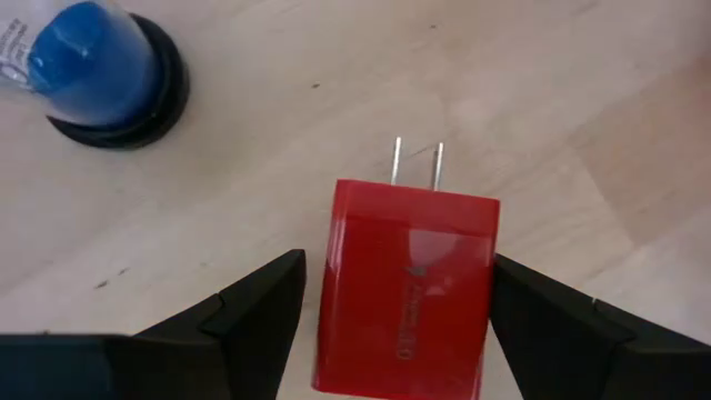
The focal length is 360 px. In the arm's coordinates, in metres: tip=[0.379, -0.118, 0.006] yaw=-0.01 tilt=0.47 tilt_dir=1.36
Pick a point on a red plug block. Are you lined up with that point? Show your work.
Red plug block: at (406, 295)
Spot straight below the gripper: (391, 266)
Offset right in the image: about 0.000 m
Offset up in the image: about -0.006 m
Image right, in the arm's axes = (cos(yaw), sin(yaw)) = (cos(-0.01), sin(-0.01)) = (1.000, -0.010)
Image up, in the arm's axes = (-sin(yaw), cos(yaw)) = (0.010, 1.000)
Move = offset right * image right + offset up * image up = 0.000 * (1.000, -0.010) + (-0.006) * (0.010, 1.000) = (0.000, -0.006) m
New position = tip + move = (0.379, -0.118) + (0.000, -0.006) = (0.379, -0.124) m
Distance to move = sqrt(0.000^2 + (-0.006)^2) = 0.006 m
Lined up (within 0.02 m)? 0.006 < 0.02, so yes
